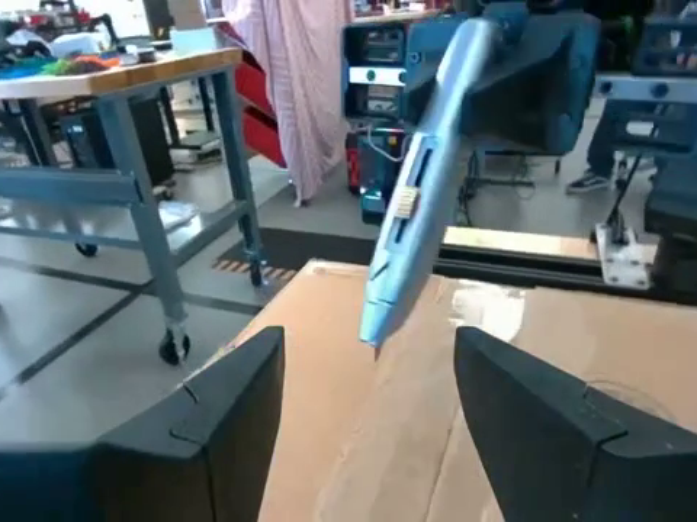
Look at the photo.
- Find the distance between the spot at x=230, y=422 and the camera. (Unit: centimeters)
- Approximately 6.2 cm
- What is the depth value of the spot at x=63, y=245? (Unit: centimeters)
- Approximately 272.9 cm
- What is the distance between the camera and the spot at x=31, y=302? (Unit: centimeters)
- Approximately 217.7 cm
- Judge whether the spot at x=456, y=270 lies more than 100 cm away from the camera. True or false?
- False
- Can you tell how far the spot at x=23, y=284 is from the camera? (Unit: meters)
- Approximately 2.343 m
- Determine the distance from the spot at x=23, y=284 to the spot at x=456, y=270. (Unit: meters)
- Approximately 2.469 m
